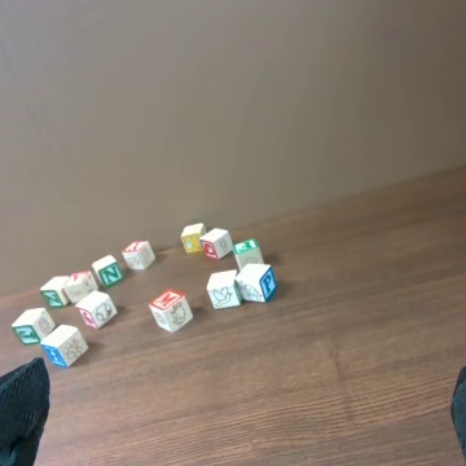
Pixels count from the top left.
Suppose a half-photo thumbnail must include the airplane cube located at [64, 343]. Which half, left or right, should it show? -> left
Always grabbing the leftmost remaining item in view, which of the white-and-green cube located at [247, 250] or the airplane cube located at [64, 343] gets picked second? -> the white-and-green cube
With y measured upward from the image's bottom edge, is the y of the white-and-green cube located at [247, 250] greater than the y of the airplane cube located at [64, 343]? -> yes
